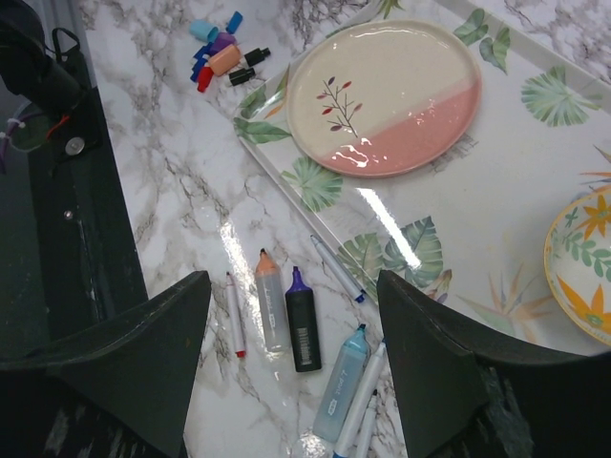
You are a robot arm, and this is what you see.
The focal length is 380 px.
Seen from the camera, of the dark highlighter located at (x=300, y=296) and the plate located at (x=383, y=97) the further one is the plate.
Tip to tip, the orange highlighter located at (x=277, y=334) measures about 10.3 cm.
At full length, the dark highlighter located at (x=300, y=296) measures close to 9.8 cm.
The plate located at (x=383, y=97) is roughly 20.7 cm across.
The orange highlighter located at (x=277, y=334) has a width of 2.4 cm.
